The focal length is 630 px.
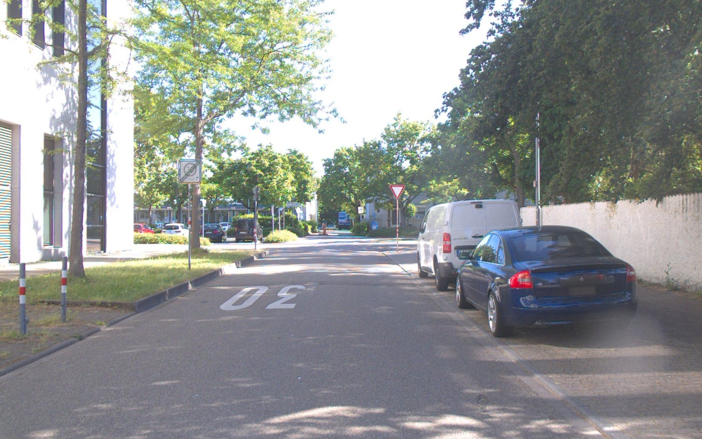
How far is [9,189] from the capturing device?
19709 mm

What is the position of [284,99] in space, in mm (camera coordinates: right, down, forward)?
(-2821, -4884, 26794)

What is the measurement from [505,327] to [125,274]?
34.6ft

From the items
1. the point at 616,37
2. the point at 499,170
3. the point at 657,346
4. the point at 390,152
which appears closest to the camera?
the point at 616,37

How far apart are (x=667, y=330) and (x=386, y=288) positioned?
23.8 feet

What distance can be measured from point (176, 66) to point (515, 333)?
11648 millimetres

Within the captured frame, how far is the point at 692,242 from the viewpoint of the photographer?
11.7 metres

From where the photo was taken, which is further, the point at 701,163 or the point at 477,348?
the point at 701,163

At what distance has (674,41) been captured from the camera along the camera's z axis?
20.7ft

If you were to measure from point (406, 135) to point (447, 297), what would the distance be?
150ft

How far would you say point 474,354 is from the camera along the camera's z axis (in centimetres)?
750

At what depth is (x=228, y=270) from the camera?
19421 mm

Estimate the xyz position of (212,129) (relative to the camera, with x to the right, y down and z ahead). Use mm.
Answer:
(-5981, -3711, 27203)

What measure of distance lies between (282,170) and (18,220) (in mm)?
32169

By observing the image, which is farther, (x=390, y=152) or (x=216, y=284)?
(x=390, y=152)

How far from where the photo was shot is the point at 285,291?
1381cm

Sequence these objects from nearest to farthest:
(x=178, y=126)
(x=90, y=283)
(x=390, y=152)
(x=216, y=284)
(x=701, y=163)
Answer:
1. (x=90, y=283)
2. (x=216, y=284)
3. (x=701, y=163)
4. (x=178, y=126)
5. (x=390, y=152)

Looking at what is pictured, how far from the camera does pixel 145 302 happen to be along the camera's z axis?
11425 mm

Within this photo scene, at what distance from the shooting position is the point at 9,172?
19.8 metres

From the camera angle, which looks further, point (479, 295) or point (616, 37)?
point (479, 295)

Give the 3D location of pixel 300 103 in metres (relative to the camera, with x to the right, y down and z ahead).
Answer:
(-2.16, -4.76, 27.00)

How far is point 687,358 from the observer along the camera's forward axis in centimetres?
678

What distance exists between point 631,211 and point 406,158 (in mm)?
43700
